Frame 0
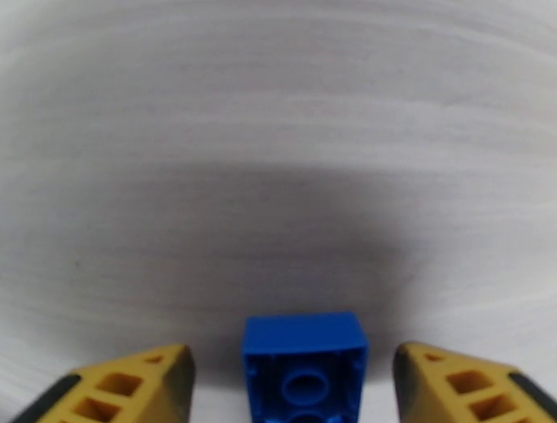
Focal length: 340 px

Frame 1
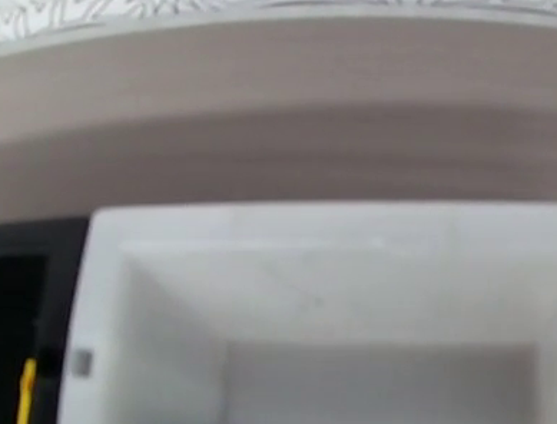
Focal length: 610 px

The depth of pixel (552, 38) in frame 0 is 8.3 cm.
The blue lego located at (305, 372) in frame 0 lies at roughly 8.1 cm from the camera.
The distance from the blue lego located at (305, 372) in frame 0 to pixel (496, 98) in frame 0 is 10.2 cm.
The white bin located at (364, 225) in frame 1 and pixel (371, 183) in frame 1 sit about 9.3 cm from each other.
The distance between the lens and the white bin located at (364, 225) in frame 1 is 11.8 cm.
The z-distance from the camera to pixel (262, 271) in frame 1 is 13.5 cm.
